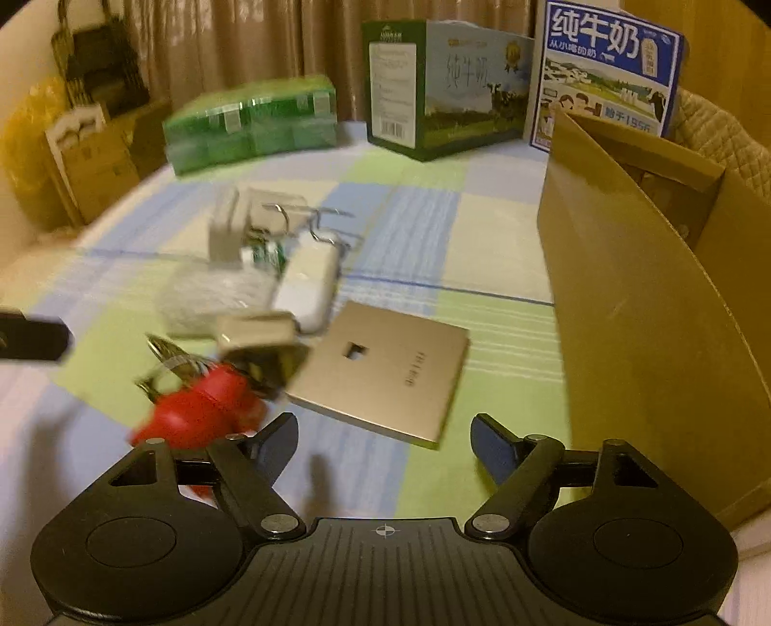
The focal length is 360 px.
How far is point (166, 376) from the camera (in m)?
0.213
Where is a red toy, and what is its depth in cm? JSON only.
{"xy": [200, 410], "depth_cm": 15.8}
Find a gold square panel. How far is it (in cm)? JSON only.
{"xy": [386, 369], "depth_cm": 21.0}
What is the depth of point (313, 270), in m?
0.266
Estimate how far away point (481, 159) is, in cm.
46.7
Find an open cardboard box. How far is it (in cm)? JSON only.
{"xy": [641, 289], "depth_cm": 12.0}
